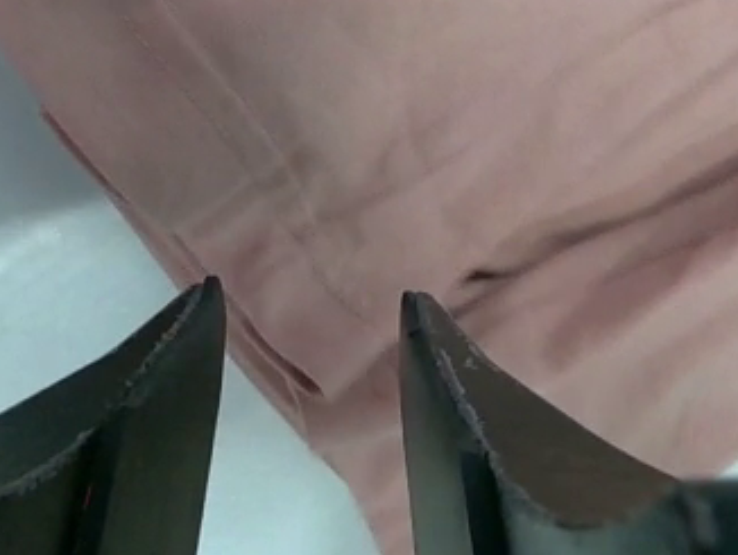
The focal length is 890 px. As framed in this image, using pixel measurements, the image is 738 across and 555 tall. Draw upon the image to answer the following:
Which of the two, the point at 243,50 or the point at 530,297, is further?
the point at 530,297

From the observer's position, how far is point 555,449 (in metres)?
0.09

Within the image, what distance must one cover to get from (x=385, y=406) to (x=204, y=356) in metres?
0.09

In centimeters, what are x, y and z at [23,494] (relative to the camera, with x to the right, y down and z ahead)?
(-2.5, 1.5, 6.4)

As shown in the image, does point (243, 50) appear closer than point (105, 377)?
No

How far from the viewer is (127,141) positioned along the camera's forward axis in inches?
6.18

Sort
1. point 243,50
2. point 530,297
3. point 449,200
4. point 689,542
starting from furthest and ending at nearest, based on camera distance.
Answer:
point 530,297 > point 449,200 > point 243,50 > point 689,542

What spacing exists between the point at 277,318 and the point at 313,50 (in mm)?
54

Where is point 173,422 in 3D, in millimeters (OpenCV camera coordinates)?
(-22, 16, 101)

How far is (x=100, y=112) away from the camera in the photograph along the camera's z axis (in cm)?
15.3

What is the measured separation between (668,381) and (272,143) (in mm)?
141

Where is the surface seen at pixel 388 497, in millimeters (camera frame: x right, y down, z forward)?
(5, 54, 226)

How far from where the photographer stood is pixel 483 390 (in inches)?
3.96

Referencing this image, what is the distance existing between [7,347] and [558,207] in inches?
4.88

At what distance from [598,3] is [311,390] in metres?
0.10

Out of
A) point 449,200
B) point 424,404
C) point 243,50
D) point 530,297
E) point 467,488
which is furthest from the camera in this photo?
point 530,297

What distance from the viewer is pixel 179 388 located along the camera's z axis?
0.347 ft

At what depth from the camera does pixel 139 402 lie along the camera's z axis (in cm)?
9.5

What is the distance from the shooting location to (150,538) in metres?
0.09

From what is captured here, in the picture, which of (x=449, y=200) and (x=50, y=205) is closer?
(x=50, y=205)

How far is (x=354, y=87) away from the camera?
176 millimetres

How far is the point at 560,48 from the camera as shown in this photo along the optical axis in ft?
0.62
